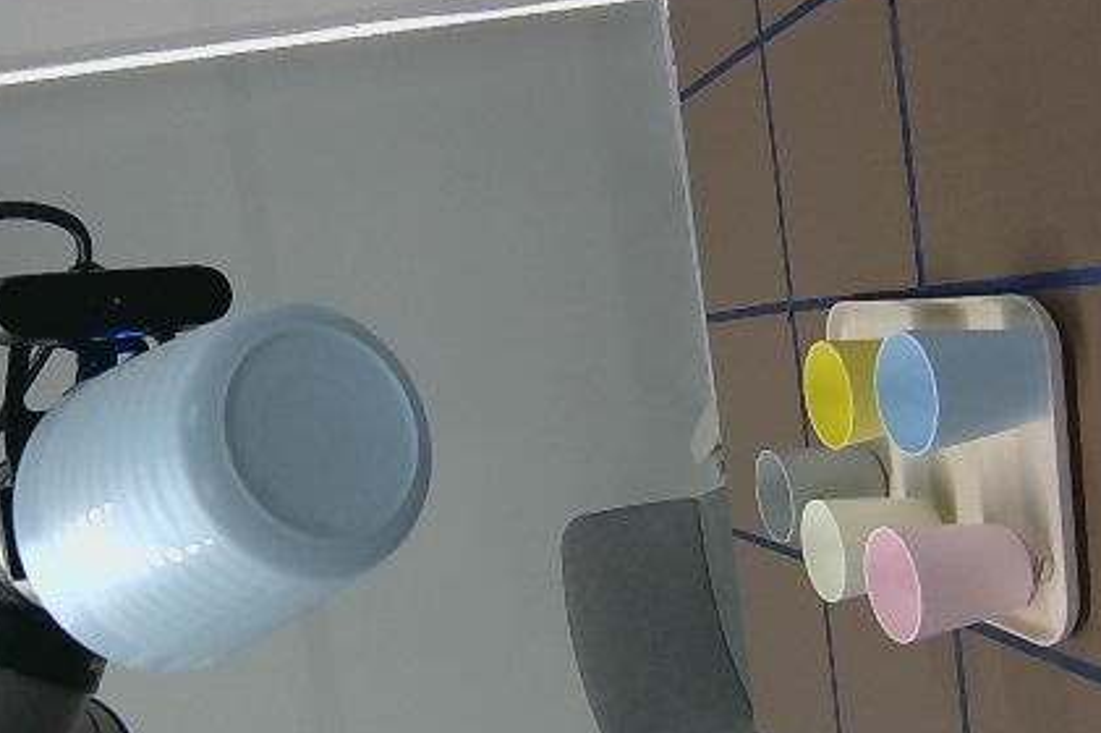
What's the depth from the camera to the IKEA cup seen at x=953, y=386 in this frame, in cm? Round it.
70
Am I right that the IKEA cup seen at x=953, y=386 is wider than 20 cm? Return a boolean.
False
